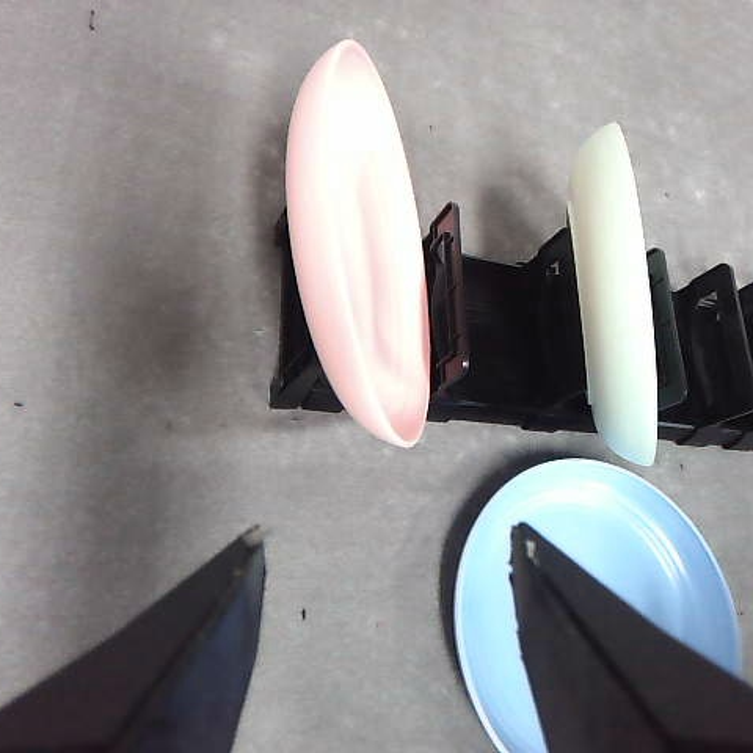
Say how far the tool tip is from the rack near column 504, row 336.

36.2 centimeters

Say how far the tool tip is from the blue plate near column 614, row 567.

37.3 centimeters

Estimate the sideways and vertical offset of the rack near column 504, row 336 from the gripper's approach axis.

right by 7.5 centimeters, down by 6.9 centimeters

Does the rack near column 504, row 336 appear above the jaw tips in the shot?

yes

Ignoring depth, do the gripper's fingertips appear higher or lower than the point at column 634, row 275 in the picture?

lower

